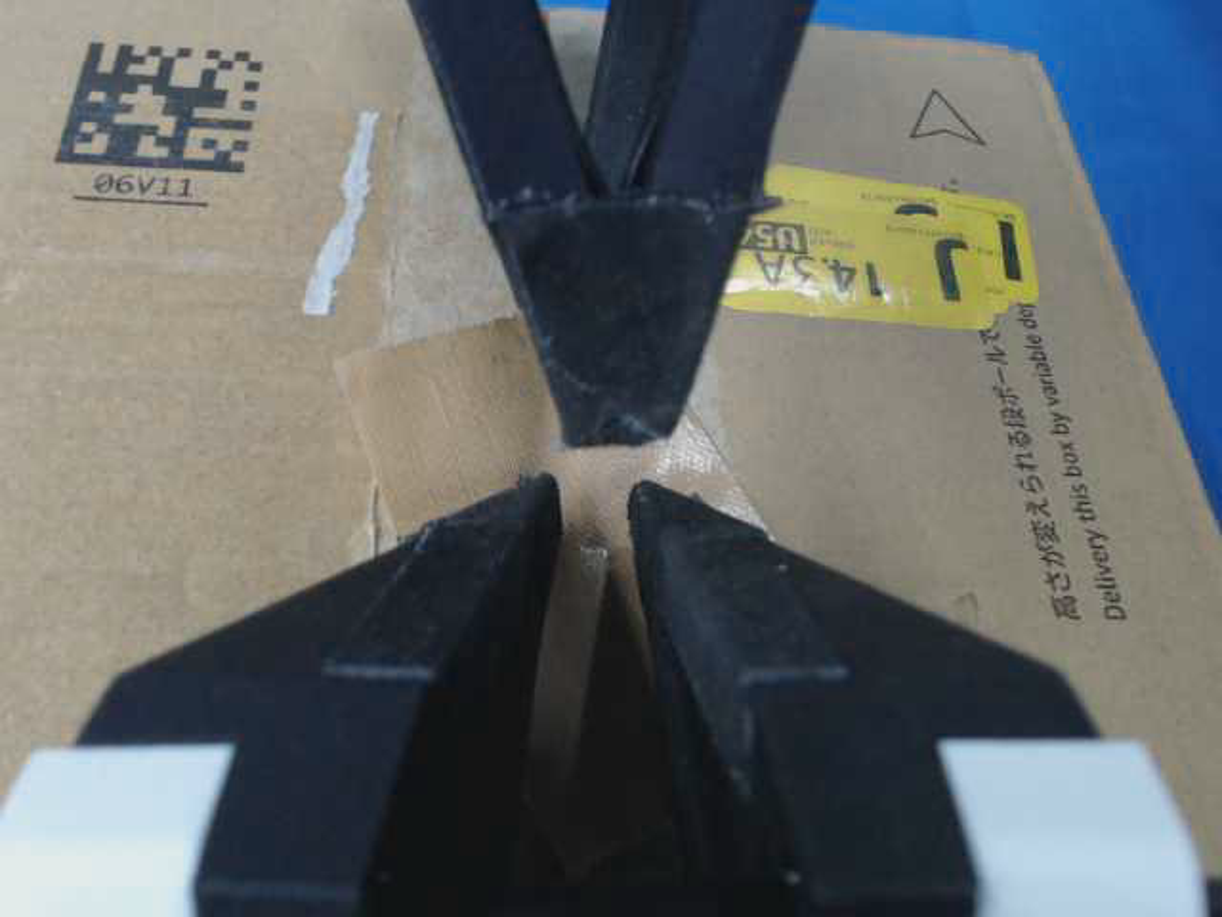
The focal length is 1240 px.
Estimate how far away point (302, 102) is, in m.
0.216
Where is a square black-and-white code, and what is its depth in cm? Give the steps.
Position in the image: (155, 106)
Endpoints: (73, 102), (254, 113)
Apparent size = sqrt((254 - 73)^2 + (113 - 102)^2) = 181 px
True size: about 3.0 cm
Depth = focal length * true size / apparent size = 1240 * 3.0 / 181 = 20.6 cm
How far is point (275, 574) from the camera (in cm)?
16.4
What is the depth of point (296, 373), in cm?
18.4
